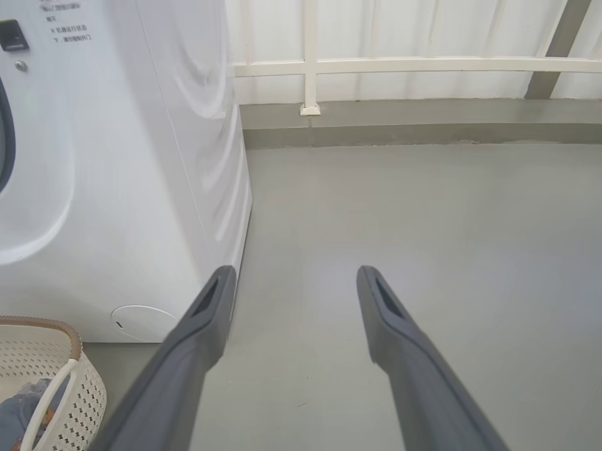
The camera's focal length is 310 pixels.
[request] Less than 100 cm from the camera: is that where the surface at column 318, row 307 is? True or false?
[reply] True
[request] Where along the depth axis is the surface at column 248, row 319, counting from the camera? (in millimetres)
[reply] 545 mm
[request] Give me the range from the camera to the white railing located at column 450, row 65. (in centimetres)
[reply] 98.0 cm
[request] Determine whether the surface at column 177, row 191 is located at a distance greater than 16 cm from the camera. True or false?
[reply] True
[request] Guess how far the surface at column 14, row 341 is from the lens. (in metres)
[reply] 0.416 m
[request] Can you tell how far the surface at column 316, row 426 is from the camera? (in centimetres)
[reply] 41.5 cm
